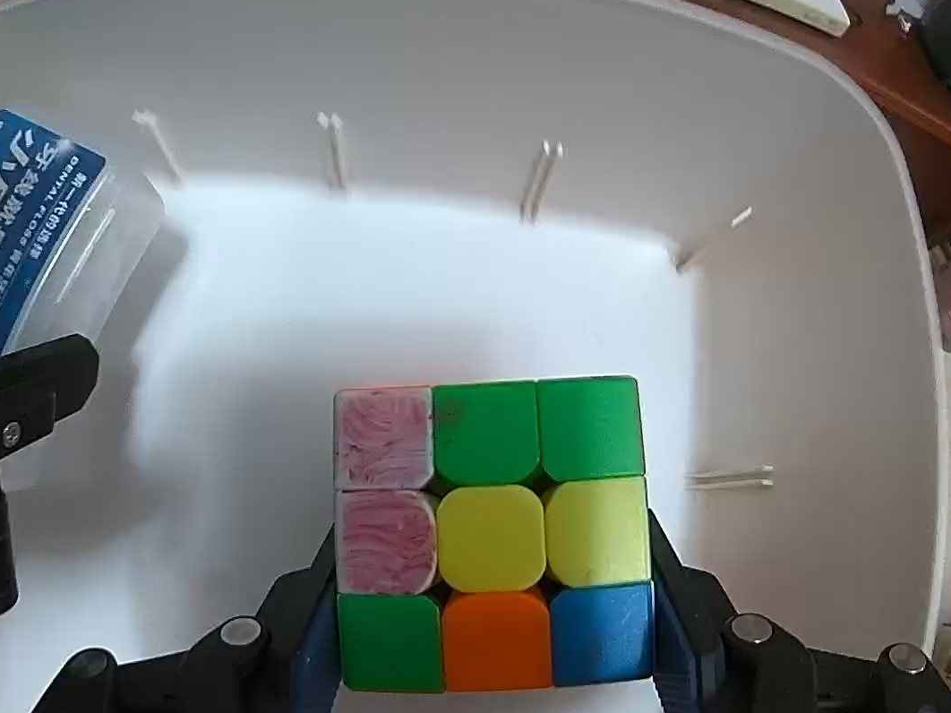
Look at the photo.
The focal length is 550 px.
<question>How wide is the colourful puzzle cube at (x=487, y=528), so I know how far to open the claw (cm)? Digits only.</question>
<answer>1.7</answer>
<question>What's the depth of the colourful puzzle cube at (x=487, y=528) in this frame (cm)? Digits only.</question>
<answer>8.6</answer>
